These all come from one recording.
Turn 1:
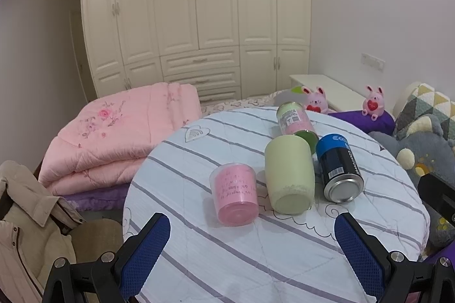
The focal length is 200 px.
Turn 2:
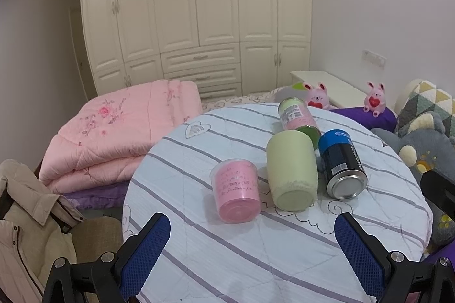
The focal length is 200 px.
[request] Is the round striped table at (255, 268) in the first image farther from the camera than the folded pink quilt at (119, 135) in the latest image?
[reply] no
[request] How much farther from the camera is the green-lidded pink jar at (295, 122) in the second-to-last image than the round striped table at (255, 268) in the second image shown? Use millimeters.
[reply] 162
